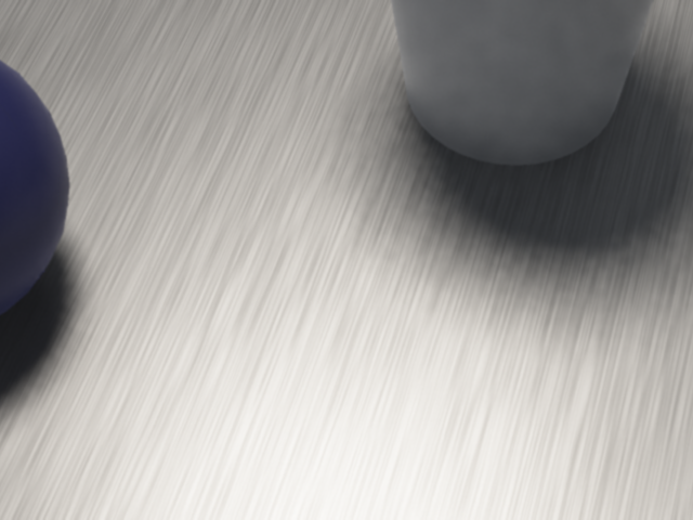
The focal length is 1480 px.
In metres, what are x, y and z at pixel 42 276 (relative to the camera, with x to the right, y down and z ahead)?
(-0.071, 0.004, 0.345)

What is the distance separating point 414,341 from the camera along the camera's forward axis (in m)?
0.331

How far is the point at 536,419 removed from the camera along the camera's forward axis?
1.044 feet

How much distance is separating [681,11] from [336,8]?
0.091m

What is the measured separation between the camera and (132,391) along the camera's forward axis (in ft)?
1.068

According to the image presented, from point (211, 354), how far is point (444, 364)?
0.170ft

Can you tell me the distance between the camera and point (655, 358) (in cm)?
32.7

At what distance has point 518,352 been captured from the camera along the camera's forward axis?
328 millimetres

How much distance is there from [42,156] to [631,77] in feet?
0.505

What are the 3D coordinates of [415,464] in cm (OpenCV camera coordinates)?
(1.5, 4.3, 31.3)

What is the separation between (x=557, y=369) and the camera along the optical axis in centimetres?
32.6

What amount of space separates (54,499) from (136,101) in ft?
0.368

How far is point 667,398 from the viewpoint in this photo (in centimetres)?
32.0

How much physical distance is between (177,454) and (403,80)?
11.8 centimetres

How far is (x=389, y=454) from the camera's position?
31.4 cm

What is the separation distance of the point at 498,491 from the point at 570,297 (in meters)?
0.052

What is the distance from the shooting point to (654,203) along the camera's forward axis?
35.2 centimetres

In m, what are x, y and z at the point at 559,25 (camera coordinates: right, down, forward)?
(0.045, -0.050, 0.314)

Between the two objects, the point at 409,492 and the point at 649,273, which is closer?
the point at 409,492
